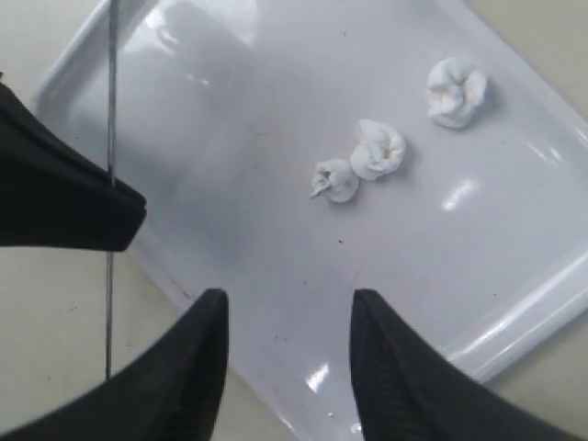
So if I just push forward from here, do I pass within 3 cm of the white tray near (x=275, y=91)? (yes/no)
no
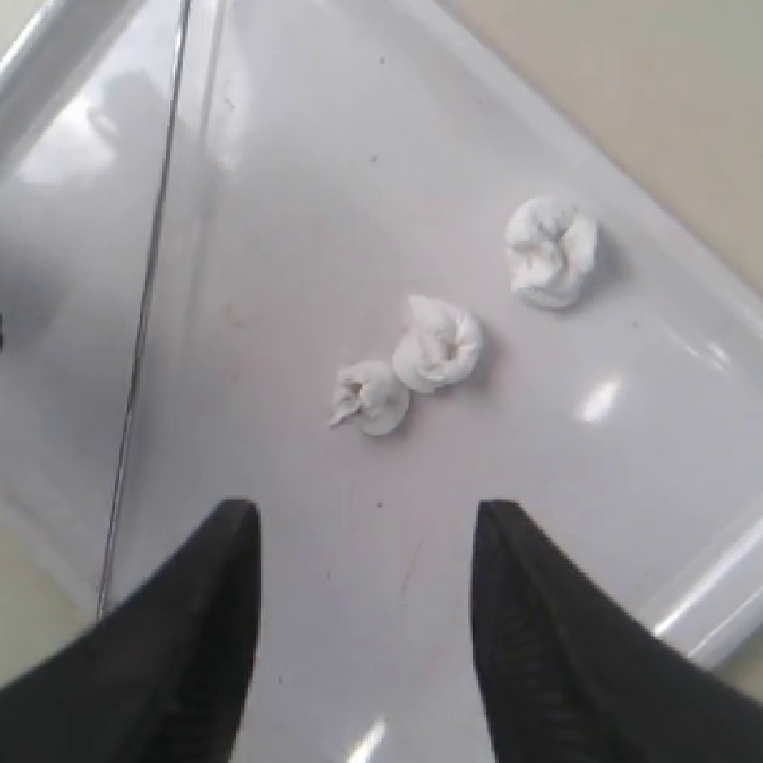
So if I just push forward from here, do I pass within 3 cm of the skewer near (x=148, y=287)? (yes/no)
no
